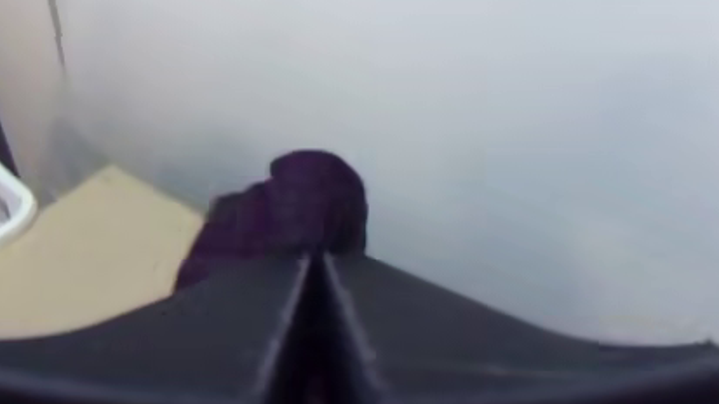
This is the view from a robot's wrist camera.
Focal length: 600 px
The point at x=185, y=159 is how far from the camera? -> about 35.8 inches
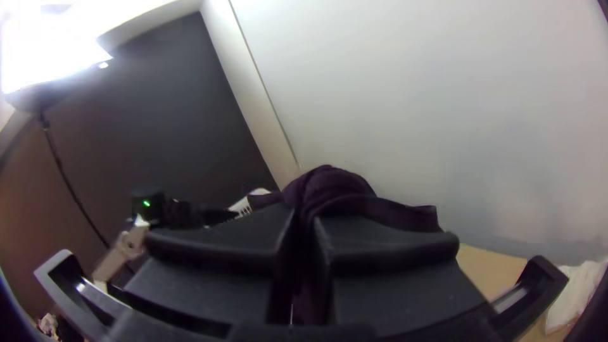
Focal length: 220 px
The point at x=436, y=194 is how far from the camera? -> about 24.4 inches
